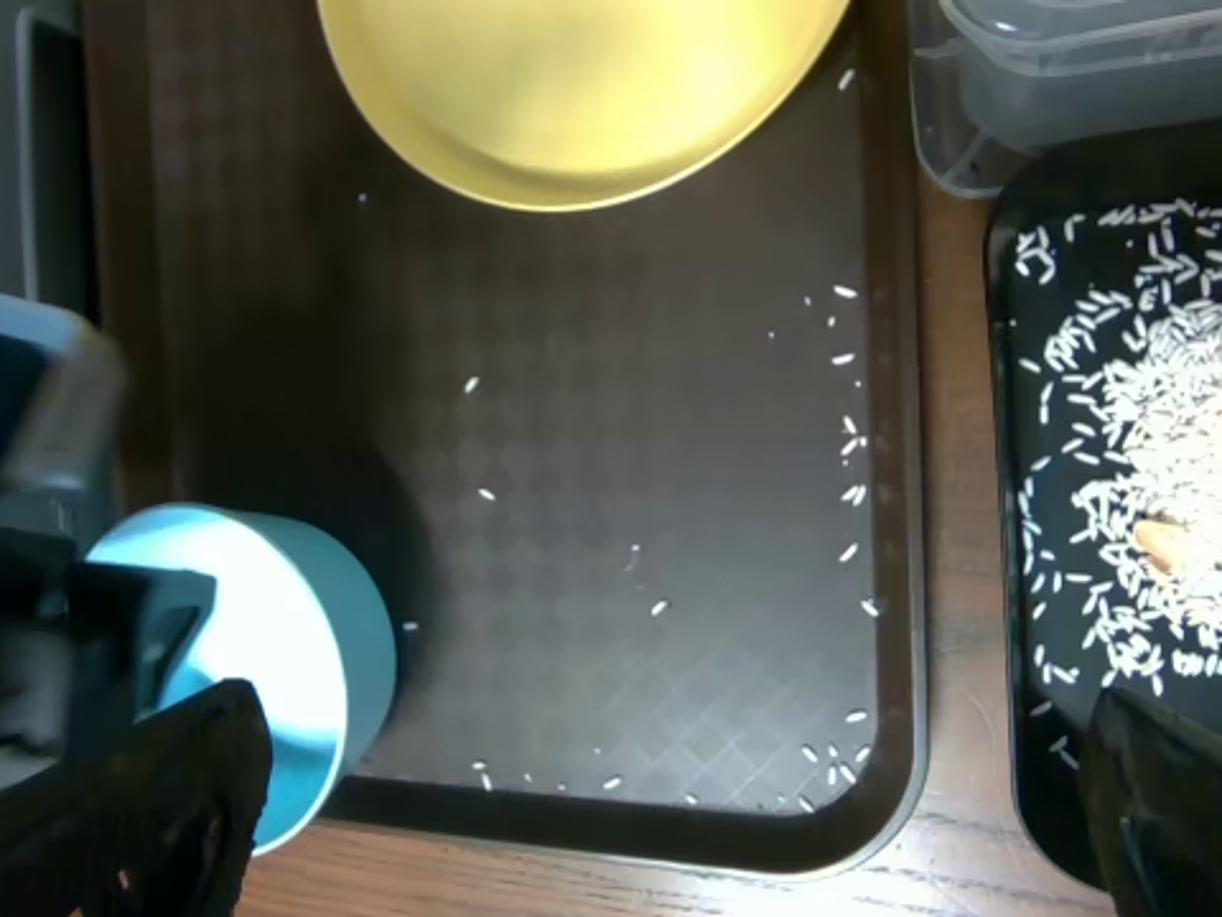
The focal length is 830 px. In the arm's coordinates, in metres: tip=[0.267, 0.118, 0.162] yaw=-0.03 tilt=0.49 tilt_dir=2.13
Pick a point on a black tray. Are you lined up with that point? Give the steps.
Black tray: at (1055, 767)
Going straight down, the gripper lands at: (819, 553)
Gap right in the image ~ 0.069 m
Gap up in the image ~ -0.061 m
Image right, in the arm's axes = (cos(yaw), sin(yaw)) = (cos(-0.03), sin(-0.03)) = (1.000, -0.030)
Image up, in the arm's axes = (-sin(yaw), cos(yaw)) = (0.030, 1.000)
Move = gap right * image right + gap up * image up = 0.069 * (1.000, -0.030) + (-0.061) * (0.030, 1.000) = (0.067, -0.063) m
Target = tip + move = (0.267, 0.118) + (0.067, -0.063) = (0.334, 0.055) m
Length of the move = sqrt(0.067**2 + (-0.063)**2) = 0.092 m
Lined up (within 0.02 m)? 0.092 >= 0.02, so no
